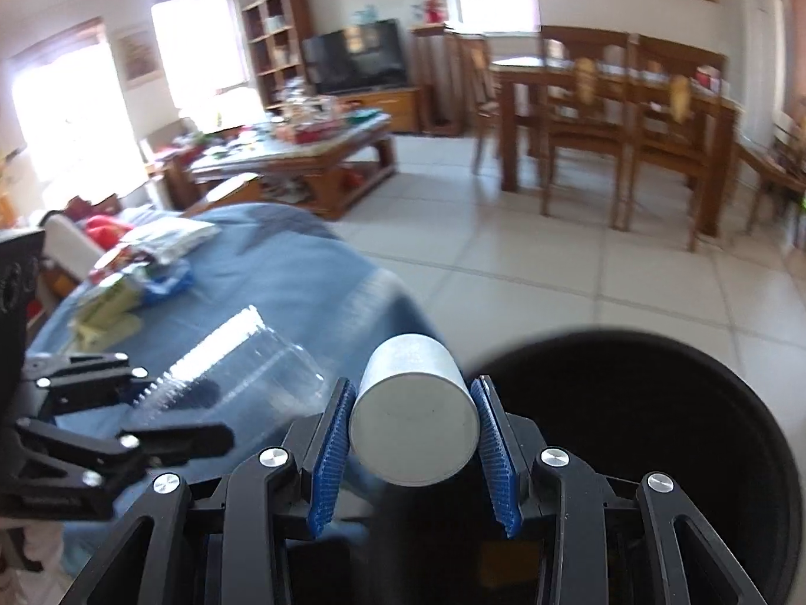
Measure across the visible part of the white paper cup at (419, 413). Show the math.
True size ≈ 4.1 cm
Edge pixels: (358, 394), (480, 432)
Size in the image = sqrt((480 - 358)^2 + (432 - 394)^2) = 128 px
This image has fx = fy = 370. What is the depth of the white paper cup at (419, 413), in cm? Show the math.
Distance = focal length * true size / size in the image = 370 * 4.1 / 128 = 11.9 cm
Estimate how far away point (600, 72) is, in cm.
119.8
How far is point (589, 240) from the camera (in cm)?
157.8
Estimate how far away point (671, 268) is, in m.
1.35
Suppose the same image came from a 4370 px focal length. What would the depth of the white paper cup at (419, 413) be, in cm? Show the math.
Distance = focal length * true size / size in the image = 4370 * 4.1 / 128 = 140.0 cm
